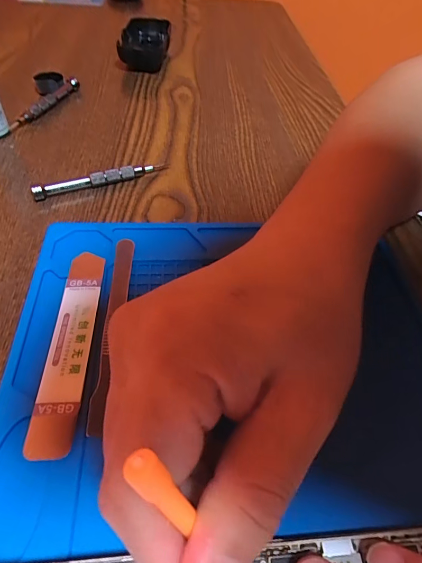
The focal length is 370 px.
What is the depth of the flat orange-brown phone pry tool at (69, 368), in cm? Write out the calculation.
Edge pixels: (97, 256), (43, 460)
Actual size across the view ≈ 11.0 cm
Apparent size = √((97 - 43)² + (460 - 256)²) = 211 px
Depth = focal length · actual size / apparent size = 370 · 11.0 / 211 = 19.3 cm
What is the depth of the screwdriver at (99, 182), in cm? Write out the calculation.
Edge pixels: (31, 194), (166, 165)
Actual size across the view ≈ 10.5 cm
Apparent size = √((166 - 31)² + (194 - 165)²) = 138 px
Depth = focal length · actual size / apparent size = 370 · 10.5 / 138 = 28.2 cm
